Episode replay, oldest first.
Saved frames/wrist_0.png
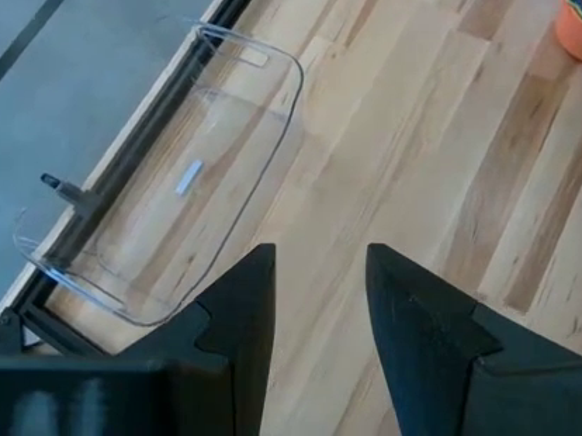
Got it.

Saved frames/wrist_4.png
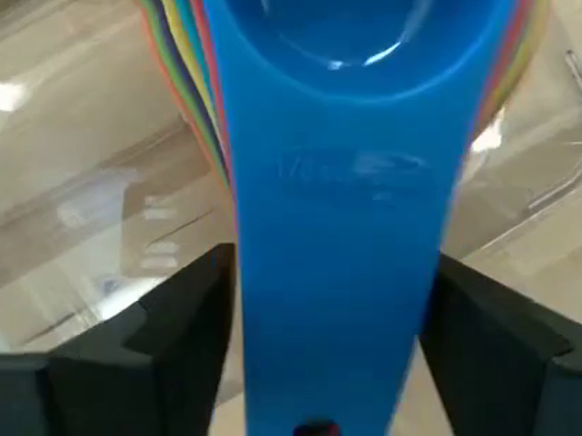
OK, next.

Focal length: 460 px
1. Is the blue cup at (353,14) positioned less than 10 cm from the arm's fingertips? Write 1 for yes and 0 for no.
1
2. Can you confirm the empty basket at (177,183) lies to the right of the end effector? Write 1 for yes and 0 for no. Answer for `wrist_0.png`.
0
